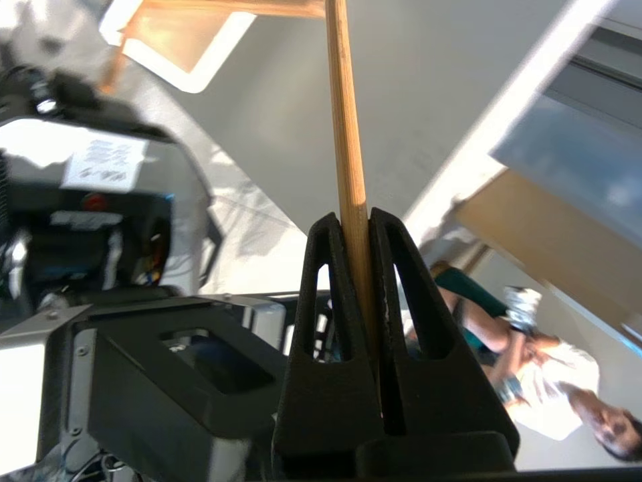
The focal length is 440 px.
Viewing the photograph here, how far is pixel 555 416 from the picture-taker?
1.939m

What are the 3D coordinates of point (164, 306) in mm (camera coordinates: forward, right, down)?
(533, -192, 80)

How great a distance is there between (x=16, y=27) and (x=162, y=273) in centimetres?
46.6

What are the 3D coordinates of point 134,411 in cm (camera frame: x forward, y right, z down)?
(40.3, -17.5, 15.9)

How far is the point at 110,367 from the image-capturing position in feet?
1.418

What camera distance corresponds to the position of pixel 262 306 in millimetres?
612

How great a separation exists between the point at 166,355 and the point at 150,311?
0.110 metres

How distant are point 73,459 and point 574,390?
2.076m

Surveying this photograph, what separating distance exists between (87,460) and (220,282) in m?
0.868

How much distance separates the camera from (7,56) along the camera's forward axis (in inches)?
27.84

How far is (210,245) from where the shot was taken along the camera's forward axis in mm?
920

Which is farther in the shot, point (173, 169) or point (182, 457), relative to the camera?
point (173, 169)

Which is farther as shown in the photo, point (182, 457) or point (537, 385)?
point (537, 385)

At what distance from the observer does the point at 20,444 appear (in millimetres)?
421

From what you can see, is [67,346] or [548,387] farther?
[548,387]

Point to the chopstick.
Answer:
(350, 147)

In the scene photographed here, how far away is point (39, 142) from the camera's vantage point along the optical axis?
0.591m

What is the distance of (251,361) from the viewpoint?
0.453 m
